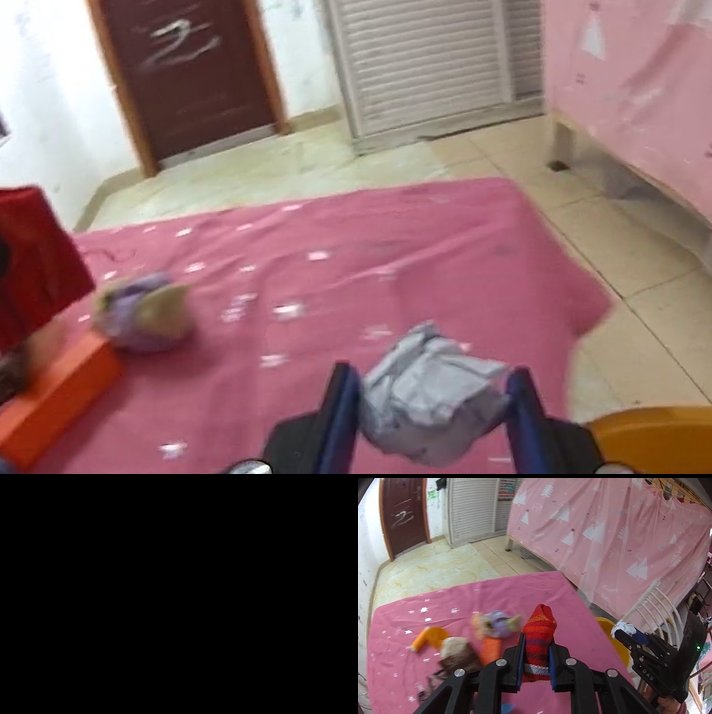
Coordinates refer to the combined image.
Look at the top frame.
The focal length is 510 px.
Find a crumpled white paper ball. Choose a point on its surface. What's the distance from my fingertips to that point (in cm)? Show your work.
Where the fingertips would meet: pixel (435, 402), depth ≈ 12.9 cm
Crumpled white paper ball: pixel (431, 395), depth ≈ 10.2 cm
Forward = object depth - fingertip depth = 10.2 - 12.9 = -2.7 cm
Right of the fingertips ≈ -0.1 cm
Down from the fingertips ≈ -0.9 cm
Total distance = sqrt(forward^2 + right^2 + down^2) = sqrt((-2.7)^2 + (-0.1)^2 + (-0.9)^2) = 2.8 cm
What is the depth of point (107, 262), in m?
0.346
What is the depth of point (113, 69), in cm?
220.3
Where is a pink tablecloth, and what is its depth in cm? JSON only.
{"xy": [340, 271], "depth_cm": 29.2}
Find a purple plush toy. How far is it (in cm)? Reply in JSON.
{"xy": [142, 313], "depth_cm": 24.1}
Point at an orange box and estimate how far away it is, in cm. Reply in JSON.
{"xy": [59, 403], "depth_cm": 20.8}
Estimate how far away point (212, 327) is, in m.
0.268
